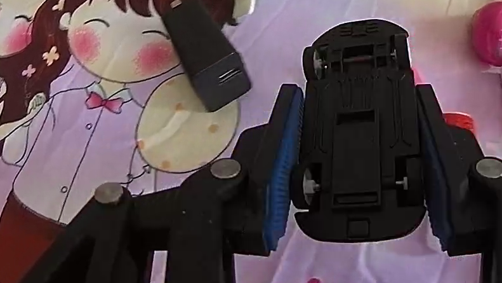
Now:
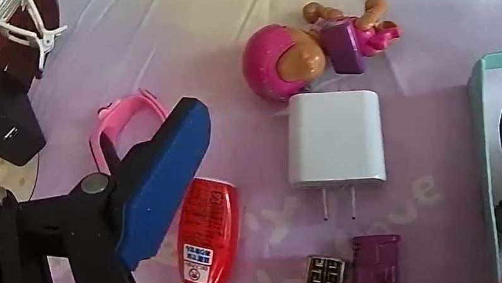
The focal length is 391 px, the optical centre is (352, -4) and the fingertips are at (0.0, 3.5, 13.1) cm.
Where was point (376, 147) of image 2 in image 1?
out of view
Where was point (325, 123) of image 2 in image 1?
out of view
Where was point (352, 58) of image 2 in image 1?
out of view
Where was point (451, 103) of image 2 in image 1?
out of view
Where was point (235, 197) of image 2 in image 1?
[474, 126]
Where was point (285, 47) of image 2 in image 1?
out of view
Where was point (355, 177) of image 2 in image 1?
out of view
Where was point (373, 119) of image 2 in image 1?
out of view
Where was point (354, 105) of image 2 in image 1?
out of view
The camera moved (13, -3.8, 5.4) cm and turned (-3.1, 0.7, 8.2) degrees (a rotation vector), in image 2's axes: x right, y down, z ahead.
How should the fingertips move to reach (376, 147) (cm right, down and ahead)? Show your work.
Same point in image 1: out of view, so can't triangulate
Depth ≈ 16.0 cm
Right of the camera ≈ 1.0 cm
Down from the camera ≈ 6.5 cm
From the fingertips = (right, down, depth) − fingertips = (1.0, 6.5, 16.0) − (0.0, 3.5, 13.1) = (1.0, 3.0, 2.9) cm
Between the fingers? no
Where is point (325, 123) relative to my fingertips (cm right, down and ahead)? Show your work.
Same point in image 1: out of view, so can't triangulate
Depth ≈ 16.5 cm
Right of the camera ≈ -1.2 cm
Down from the camera ≈ 5.5 cm
From the fingertips = (right, down, depth) − fingertips = (-1.2, 5.5, 16.5) − (0.0, 3.5, 13.1) = (-1.2, 2.0, 3.4) cm
Between the fingers? no
